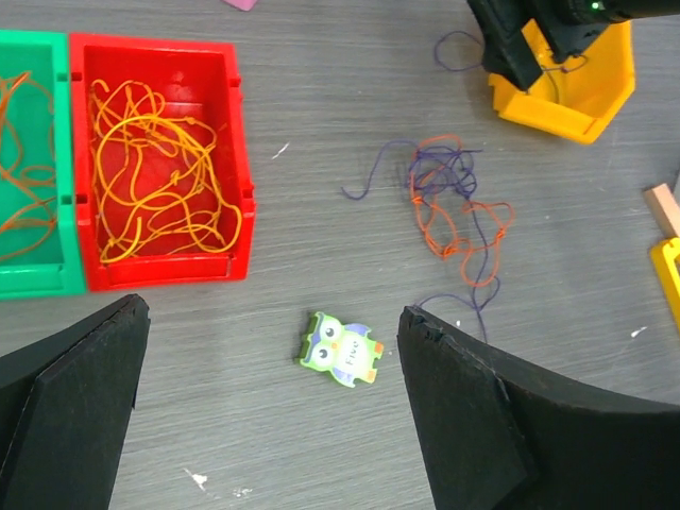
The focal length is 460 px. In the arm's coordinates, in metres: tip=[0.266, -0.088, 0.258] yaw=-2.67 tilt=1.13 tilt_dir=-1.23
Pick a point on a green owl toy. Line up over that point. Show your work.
Green owl toy: pixel (342, 353)
Where the gripper would land: (198, 348)
Error right in the picture ≈ 0.121 m
Error up in the picture ≈ -0.003 m
Picture right, in the arm's axes = (cos(yaw), sin(yaw)) = (cos(-2.67), sin(-2.67)) = (-0.891, -0.454)
Picture up, in the arm's axes = (-sin(yaw), cos(yaw)) = (0.454, -0.891)
Move = error right × picture right + error up × picture up = 0.121 × (-0.891, -0.454) + (-0.003) × (0.454, -0.891) = (-0.109, -0.052) m
Goal = tip + move = (0.266, -0.088) + (-0.109, -0.052) = (0.157, -0.140) m
Distance to move = √((-0.109)² + (-0.052)²) = 0.121 m
Lined up to begin with (within 0.02 m)? 0.121 ≥ 0.02, so no
